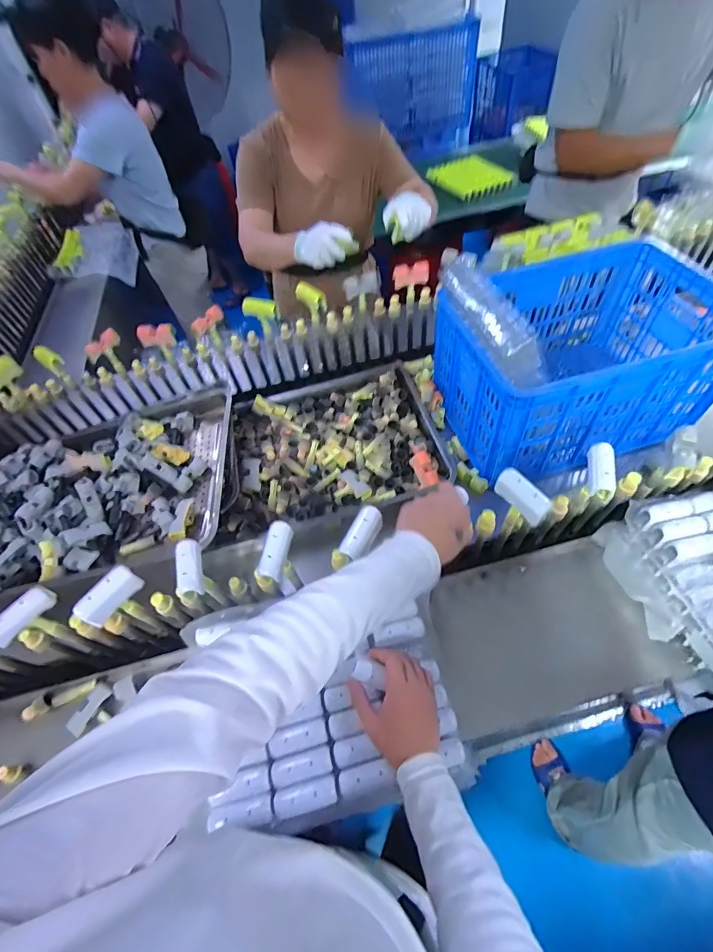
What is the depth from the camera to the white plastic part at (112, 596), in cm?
54.8
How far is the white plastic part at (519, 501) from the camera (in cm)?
55.8
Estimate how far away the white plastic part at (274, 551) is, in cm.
55.3
